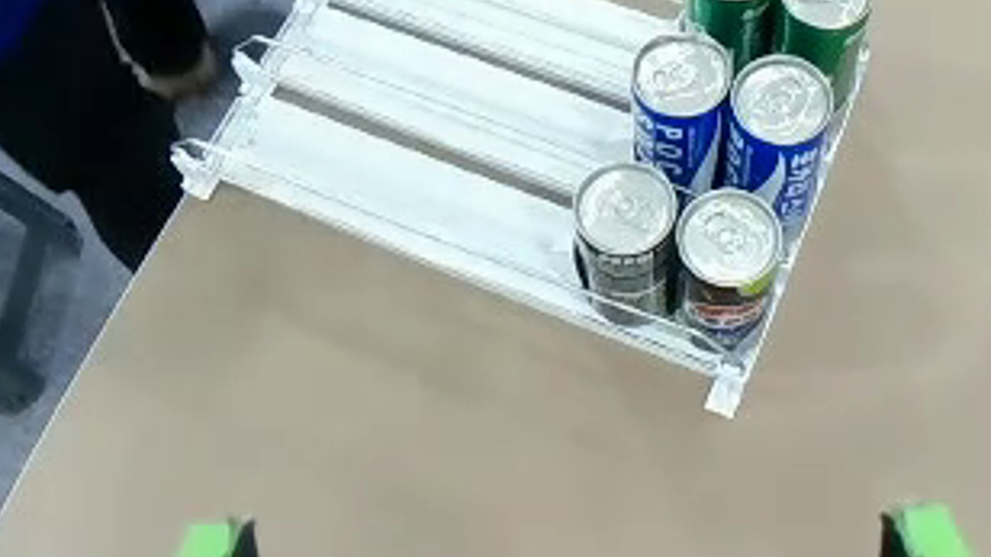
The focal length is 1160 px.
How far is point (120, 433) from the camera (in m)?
0.663
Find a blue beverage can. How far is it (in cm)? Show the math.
Position in the image: (680, 69)
Edges: (636, 107), (722, 117)
Size in the image = √((722 - 636)² + (117 - 107)²) = 87 px
Physical size ≈ 4.3 cm
Distance = focal length × physical size / size in the image = 1160 × 4.3 / 87 = 57.3 cm
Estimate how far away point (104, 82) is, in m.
1.033
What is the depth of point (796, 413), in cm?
64.5
